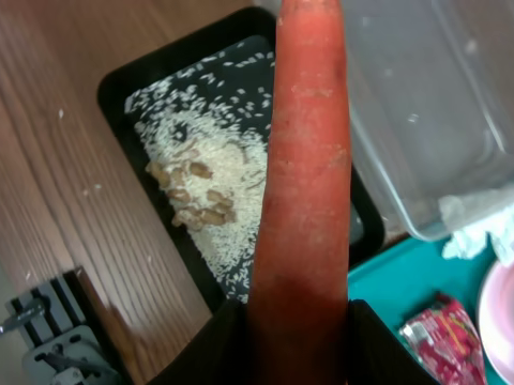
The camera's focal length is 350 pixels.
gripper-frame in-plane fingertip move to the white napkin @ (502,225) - right: 21.6 centimetres / down: 11.6 centimetres
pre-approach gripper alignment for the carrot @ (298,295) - right: 0.2 centimetres / up: 1.5 centimetres
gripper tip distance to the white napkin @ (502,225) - 34.3 centimetres
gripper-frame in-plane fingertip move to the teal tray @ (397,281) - right: 11.1 centimetres / down: 18.1 centimetres
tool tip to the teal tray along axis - 22.7 centimetres
